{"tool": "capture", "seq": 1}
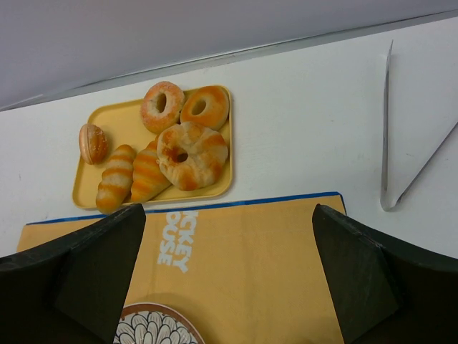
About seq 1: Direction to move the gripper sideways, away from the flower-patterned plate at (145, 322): right.
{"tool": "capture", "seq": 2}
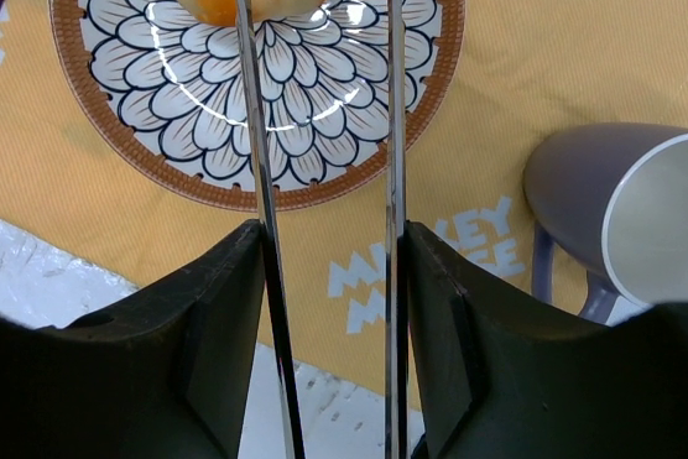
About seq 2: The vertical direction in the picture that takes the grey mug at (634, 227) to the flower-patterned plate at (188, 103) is up.
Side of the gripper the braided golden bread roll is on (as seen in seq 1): left
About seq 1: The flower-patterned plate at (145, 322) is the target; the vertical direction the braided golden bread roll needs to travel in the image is down.
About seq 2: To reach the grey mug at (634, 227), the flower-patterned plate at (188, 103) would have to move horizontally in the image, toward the right.
